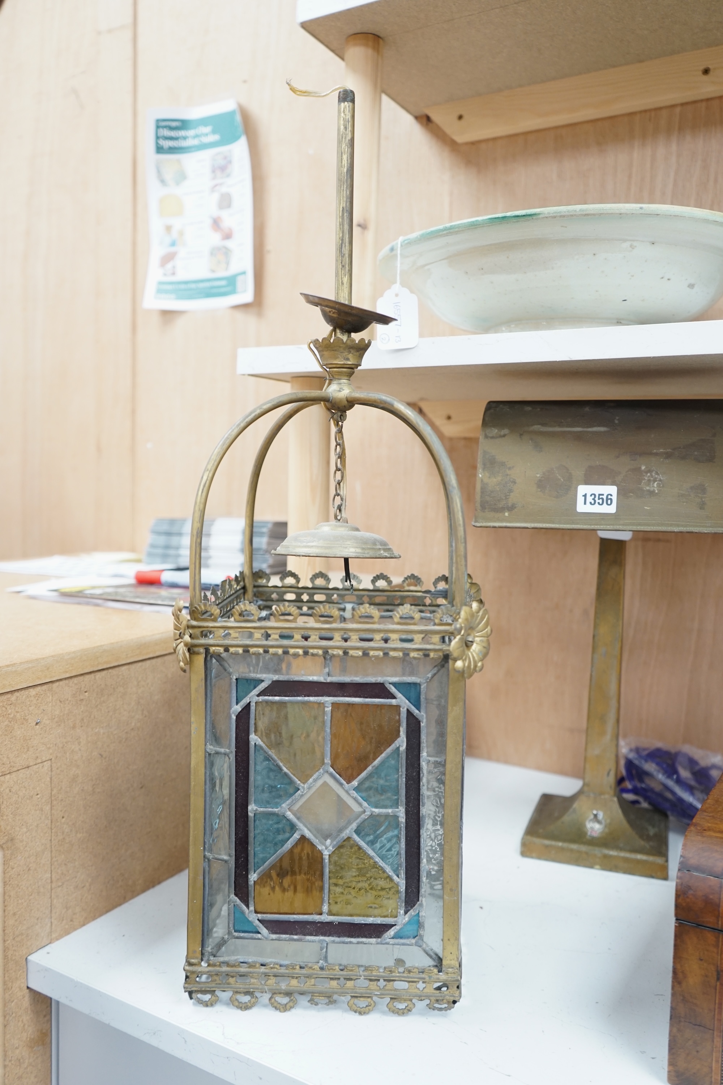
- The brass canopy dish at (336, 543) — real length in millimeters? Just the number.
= 103
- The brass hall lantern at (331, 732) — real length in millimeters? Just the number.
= 801
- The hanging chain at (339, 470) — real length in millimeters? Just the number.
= 106
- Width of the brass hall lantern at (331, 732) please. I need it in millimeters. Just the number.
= 234
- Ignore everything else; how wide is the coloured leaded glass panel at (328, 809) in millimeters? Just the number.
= 198
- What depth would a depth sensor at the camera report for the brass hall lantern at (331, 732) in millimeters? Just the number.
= 986
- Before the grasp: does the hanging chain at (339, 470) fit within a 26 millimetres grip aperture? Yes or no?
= Yes.
